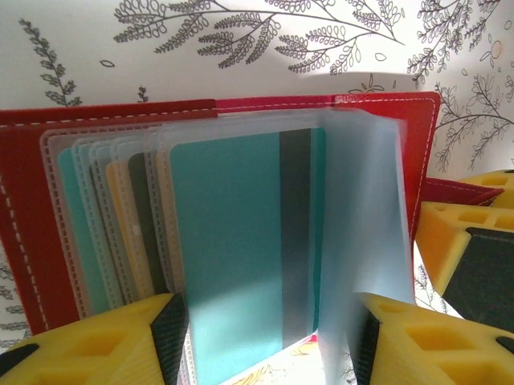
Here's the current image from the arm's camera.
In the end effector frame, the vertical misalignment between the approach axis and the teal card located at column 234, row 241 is 2 centimetres up.
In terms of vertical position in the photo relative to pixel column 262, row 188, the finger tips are further down.
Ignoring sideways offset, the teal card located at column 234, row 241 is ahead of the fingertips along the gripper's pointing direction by 1 centimetre.
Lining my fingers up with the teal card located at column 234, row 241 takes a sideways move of 1 centimetre to the left.
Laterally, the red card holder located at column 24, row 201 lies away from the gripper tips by 6 centimetres to the left.
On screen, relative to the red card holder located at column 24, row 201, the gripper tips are lower.
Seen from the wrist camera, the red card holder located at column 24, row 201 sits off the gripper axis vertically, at 4 centimetres up.
